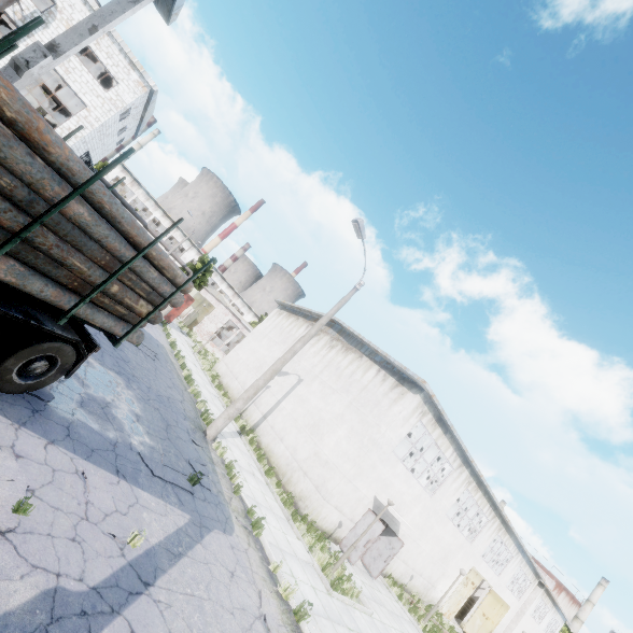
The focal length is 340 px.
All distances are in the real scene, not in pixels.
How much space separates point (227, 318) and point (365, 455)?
26.2m

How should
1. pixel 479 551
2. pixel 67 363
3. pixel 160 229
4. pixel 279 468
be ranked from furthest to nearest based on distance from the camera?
pixel 160 229
pixel 479 551
pixel 279 468
pixel 67 363

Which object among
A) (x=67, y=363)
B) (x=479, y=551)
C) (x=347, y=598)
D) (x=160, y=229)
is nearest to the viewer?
(x=67, y=363)

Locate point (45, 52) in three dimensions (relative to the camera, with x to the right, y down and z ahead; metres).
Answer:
(-5.80, -5.64, 7.34)

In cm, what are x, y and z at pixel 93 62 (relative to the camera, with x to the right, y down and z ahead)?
(-1826, -2065, 2805)

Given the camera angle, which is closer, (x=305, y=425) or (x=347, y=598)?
(x=347, y=598)

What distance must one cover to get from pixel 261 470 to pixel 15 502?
12099mm

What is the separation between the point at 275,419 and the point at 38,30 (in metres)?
26.5

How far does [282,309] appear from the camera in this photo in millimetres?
28877

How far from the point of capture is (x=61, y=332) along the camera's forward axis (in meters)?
5.87

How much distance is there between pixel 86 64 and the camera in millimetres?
31546

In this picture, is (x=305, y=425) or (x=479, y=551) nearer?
(x=305, y=425)

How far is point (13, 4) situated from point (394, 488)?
110 ft

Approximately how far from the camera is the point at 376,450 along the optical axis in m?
15.7

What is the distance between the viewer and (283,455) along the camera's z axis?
699 inches

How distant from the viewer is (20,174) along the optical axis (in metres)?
3.80

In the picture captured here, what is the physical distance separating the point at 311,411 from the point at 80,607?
601 inches

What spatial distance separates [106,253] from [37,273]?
0.99 meters

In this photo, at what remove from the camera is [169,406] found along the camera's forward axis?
1246cm

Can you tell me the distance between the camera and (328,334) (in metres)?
23.1

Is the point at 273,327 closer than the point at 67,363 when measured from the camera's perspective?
No

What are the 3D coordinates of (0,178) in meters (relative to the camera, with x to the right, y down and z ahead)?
(-3.52, -1.54, 3.78)

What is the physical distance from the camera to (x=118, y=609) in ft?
14.2
